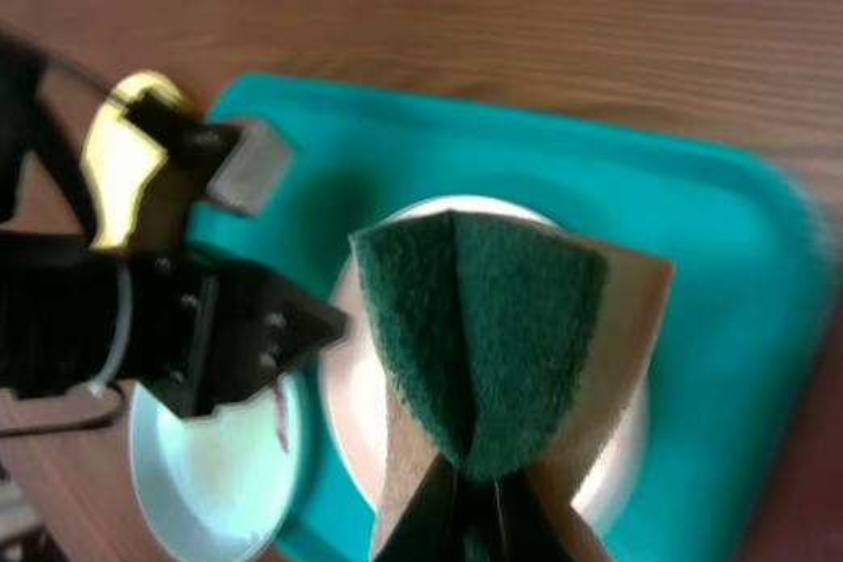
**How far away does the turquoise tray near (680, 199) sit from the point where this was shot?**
9.1 inches.

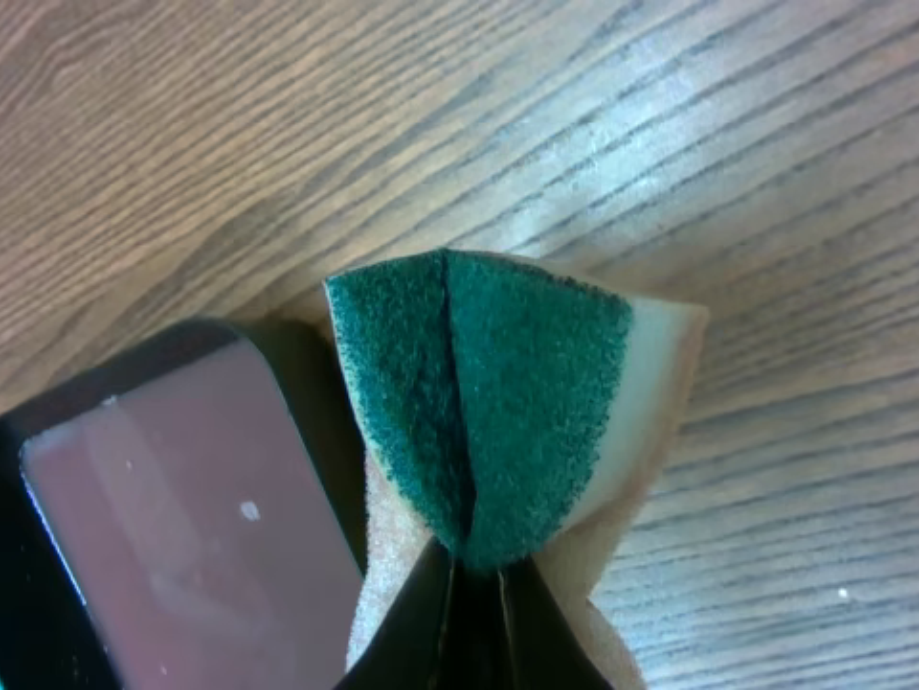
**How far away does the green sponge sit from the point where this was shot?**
3.4 inches.

